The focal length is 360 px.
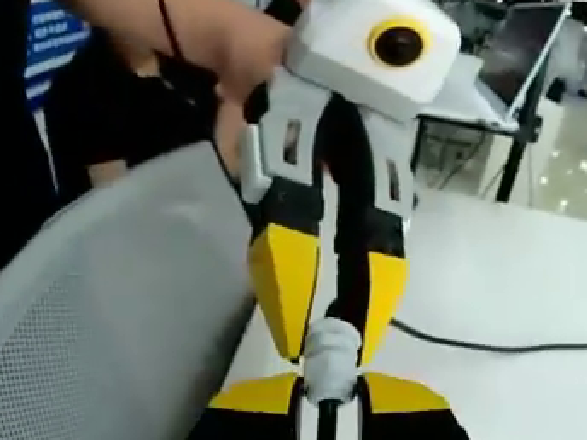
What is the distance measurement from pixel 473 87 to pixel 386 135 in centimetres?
74.0

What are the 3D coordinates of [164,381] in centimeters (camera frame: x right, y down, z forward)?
(-11.3, 14.1, 27.9)

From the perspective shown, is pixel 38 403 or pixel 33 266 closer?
pixel 38 403

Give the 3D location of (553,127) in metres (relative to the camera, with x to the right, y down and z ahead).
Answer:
(1.457, -0.507, 1.597)

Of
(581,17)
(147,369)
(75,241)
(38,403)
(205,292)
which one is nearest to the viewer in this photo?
(38,403)

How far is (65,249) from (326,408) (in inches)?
8.68

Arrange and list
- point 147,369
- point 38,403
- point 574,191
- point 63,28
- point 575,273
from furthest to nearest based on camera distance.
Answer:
point 574,191 → point 63,28 → point 575,273 → point 147,369 → point 38,403

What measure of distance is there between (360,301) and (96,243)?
0.216 meters

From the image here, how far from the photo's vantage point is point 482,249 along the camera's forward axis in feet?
1.546

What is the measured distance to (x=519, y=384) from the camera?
0.285 metres

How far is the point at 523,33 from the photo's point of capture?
20.56 inches

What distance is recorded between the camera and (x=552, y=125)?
5.227 feet

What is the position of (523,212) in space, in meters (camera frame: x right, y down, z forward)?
(0.422, -0.009, 0.571)

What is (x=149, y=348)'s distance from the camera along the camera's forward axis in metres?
0.278

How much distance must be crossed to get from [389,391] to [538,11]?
70.4 centimetres

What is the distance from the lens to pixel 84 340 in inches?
8.90

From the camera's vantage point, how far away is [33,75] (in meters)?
1.060

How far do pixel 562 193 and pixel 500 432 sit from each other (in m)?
2.902

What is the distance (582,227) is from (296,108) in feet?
2.220

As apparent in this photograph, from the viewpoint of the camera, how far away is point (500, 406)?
26.7cm

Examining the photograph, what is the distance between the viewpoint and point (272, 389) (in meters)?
0.094

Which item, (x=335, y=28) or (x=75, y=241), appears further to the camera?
(x=75, y=241)

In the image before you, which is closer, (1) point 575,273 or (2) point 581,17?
(1) point 575,273
